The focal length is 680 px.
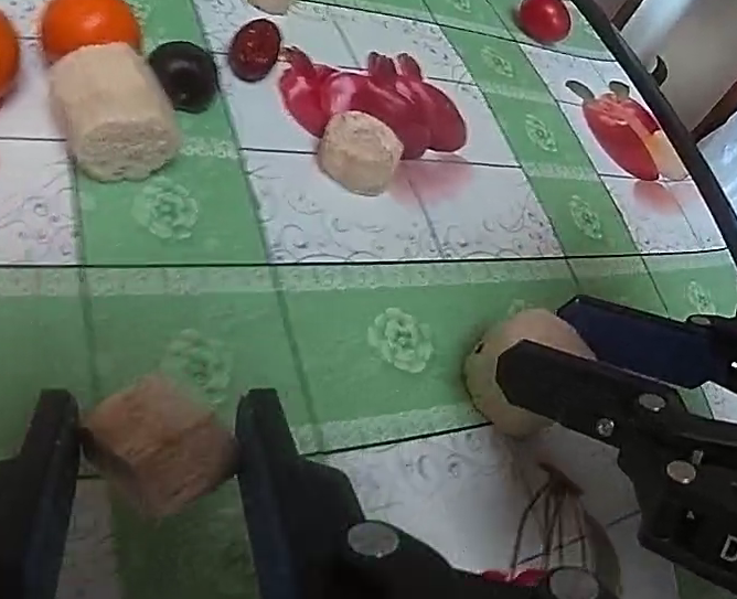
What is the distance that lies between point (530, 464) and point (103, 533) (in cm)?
13.3

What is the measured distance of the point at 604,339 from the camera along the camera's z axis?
0.681 ft

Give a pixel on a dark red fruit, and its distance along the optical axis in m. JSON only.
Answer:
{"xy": [255, 47], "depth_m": 0.234}

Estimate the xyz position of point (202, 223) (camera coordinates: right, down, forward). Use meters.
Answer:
(-0.050, -0.023, 0.200)

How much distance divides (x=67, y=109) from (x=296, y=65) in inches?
4.46

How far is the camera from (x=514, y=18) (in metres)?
0.379

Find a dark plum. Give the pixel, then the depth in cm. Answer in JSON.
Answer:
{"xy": [183, 75], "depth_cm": 20.5}

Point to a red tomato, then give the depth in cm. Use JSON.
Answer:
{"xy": [544, 14], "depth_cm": 36.0}

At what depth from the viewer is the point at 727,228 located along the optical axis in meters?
0.367

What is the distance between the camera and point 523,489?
0.678ft

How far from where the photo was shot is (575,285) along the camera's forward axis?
27.1 cm

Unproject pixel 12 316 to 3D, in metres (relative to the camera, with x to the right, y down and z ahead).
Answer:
(-0.090, 0.005, 0.157)

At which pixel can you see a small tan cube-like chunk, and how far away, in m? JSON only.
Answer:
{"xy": [159, 456], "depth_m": 0.105}

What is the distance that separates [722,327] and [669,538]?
0.092 meters

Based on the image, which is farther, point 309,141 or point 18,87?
point 309,141

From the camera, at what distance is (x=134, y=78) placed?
176mm

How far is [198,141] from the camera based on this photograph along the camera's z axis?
215mm

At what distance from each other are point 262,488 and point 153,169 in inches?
5.11

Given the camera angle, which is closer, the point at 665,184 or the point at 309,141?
the point at 309,141

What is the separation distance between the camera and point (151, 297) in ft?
0.590

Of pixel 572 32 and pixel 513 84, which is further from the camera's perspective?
pixel 572 32

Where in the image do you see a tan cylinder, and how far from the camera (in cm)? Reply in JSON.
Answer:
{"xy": [111, 125], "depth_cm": 16.9}
